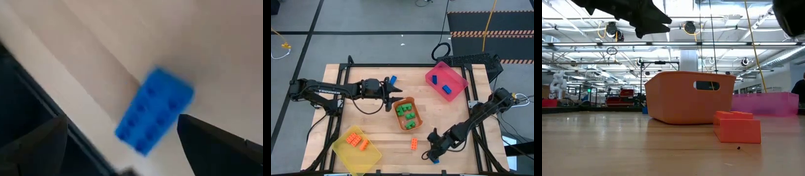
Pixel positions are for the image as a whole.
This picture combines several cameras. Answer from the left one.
Q: how far ahead along the gripper direction is the blue block at (155, 119)
a) 3.4 centimeters
b) 1.8 centimeters
A: a
Q: If you want to line up with the blue block at (155, 119), is it a left or a right move?
a) right
b) left
A: a
